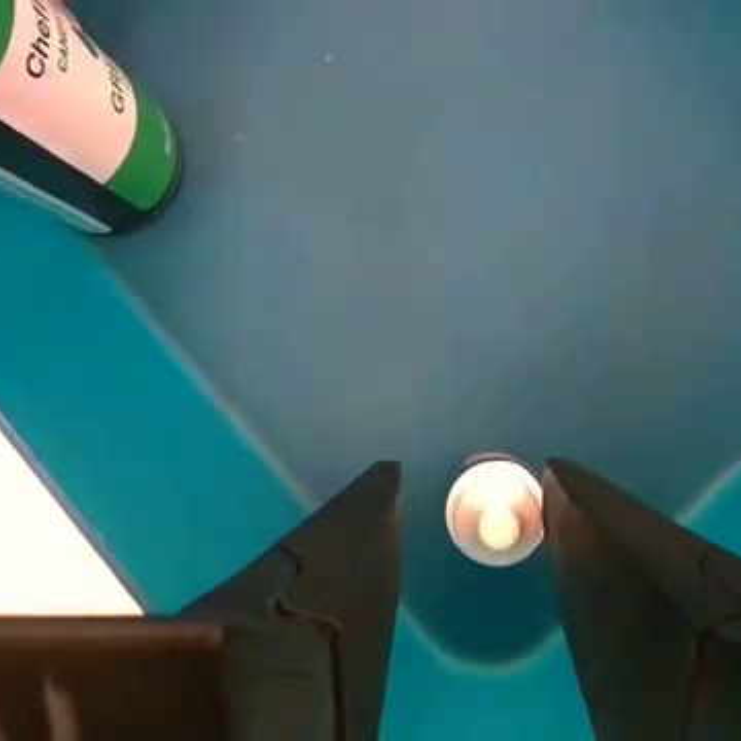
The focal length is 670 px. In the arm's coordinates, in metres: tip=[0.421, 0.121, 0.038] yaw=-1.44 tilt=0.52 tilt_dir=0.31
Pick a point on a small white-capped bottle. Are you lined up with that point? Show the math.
Small white-capped bottle: at (492, 511)
Going straight down, the gripper lands at: (477, 492)
Error right in the picture: about 0.002 m
Error up in the picture: about -0.003 m
Picture right, in the arm's axes = (cos(yaw), sin(yaw)) = (cos(-1.44), sin(-1.44)) = (0.130, -0.991)
Picture up, in the arm's axes = (-sin(yaw), cos(yaw)) = (0.991, 0.130)
Move = error right * picture right + error up * picture up = 0.002 * (0.130, -0.991) + (-0.003) * (0.991, 0.130) = (-0.003, -0.002) m
Target = tip + move = (0.421, 0.121) + (-0.003, -0.002) = (0.418, 0.119) m
Distance to move = sqrt((-0.003)^2 + (-0.002)^2) = 0.004 m
Lined up (within 0.02 m)? 0.004 < 0.02, so yes
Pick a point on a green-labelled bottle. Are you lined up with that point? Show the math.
Green-labelled bottle: at (3, 93)
Going straight down, the gripper lands at: (477, 492)
Error right in the picture: about -0.072 m
Error up in the picture: about 0.061 m
Picture right, in the arm's axes = (cos(yaw), sin(yaw)) = (cos(-1.44), sin(-1.44)) = (0.130, -0.991)
Picture up, in the arm's axes = (-sin(yaw), cos(yaw)) = (0.991, 0.130)
Move = error right * picture right + error up * picture up = -0.072 * (0.130, -0.991) + 0.061 * (0.991, 0.130) = (0.051, 0.079) m
Target = tip + move = (0.421, 0.121) + (0.051, 0.079) = (0.472, 0.200) m
Distance to move = sqrt(0.051^2 + 0.079^2) = 0.094 m
Lined up (within 0.02 m)? 0.094 >= 0.02, so no
